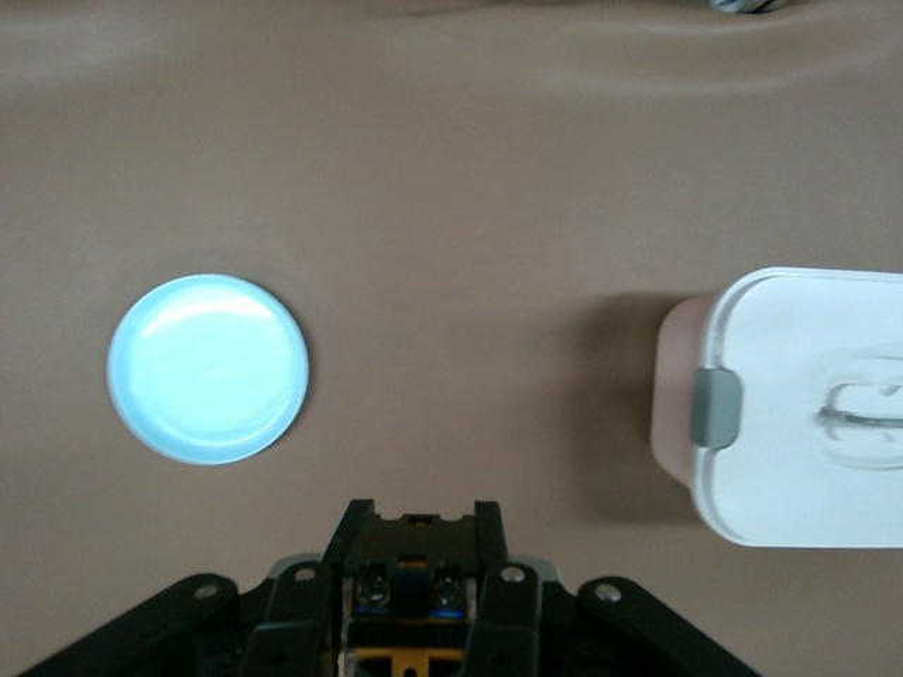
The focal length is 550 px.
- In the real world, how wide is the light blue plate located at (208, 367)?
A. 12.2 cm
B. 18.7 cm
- B
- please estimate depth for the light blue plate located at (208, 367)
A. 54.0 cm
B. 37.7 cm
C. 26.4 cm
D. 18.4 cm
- A
